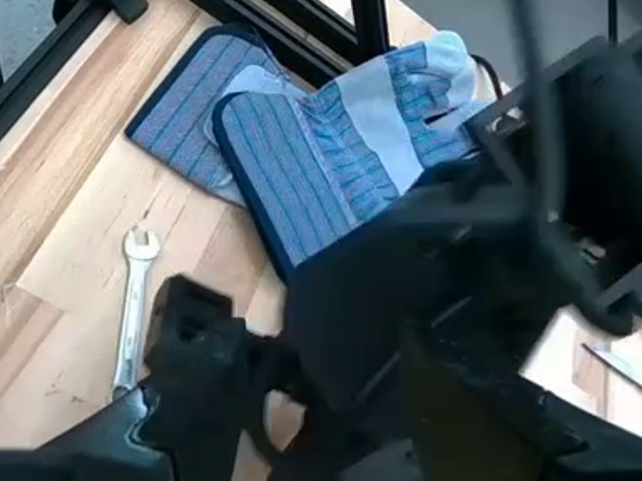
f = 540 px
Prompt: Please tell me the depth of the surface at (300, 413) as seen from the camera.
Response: The depth is 33.2 cm.

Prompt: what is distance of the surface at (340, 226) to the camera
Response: Around 39.1 cm.

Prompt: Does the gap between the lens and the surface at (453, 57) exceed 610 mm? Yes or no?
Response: No

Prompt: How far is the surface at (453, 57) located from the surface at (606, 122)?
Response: roughly 29.4 cm

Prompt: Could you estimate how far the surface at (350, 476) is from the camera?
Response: The surface at (350, 476) sits about 21.2 cm away.

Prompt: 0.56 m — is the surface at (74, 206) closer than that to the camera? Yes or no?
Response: Yes

